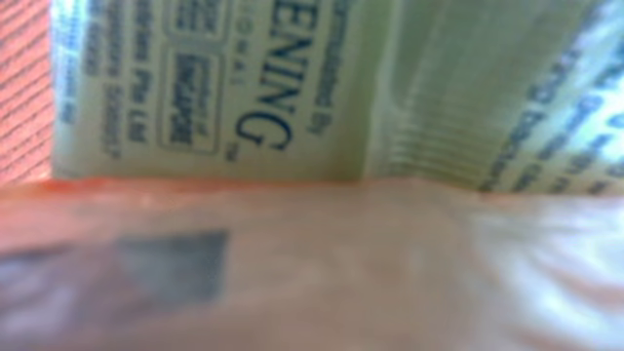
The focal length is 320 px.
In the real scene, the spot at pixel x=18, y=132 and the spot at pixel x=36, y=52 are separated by 5 cm, point to point.
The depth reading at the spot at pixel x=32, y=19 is 18 cm.
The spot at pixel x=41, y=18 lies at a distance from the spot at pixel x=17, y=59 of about 3 cm.
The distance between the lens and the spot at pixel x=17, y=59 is 18 cm.
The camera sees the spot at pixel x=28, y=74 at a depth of 18 cm.
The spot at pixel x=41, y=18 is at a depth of 18 cm.
